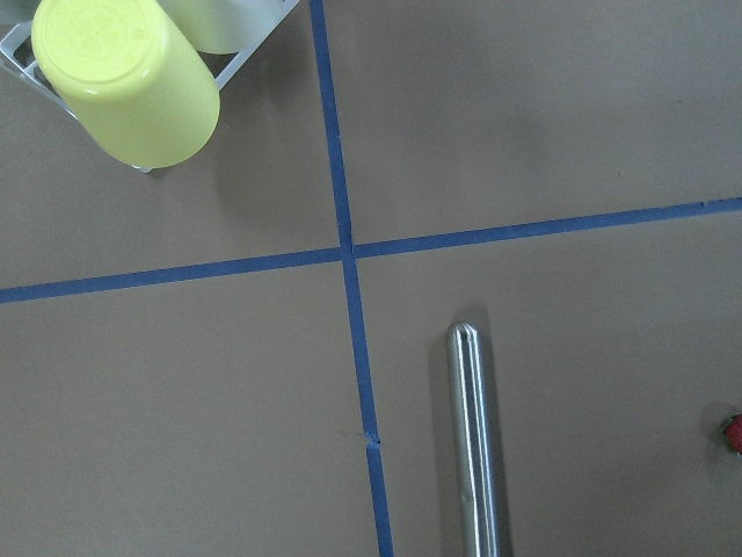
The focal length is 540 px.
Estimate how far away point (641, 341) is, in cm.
39.2
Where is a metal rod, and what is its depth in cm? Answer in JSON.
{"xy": [465, 347], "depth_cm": 37.3}
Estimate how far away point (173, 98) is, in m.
0.25
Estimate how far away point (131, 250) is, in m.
0.38
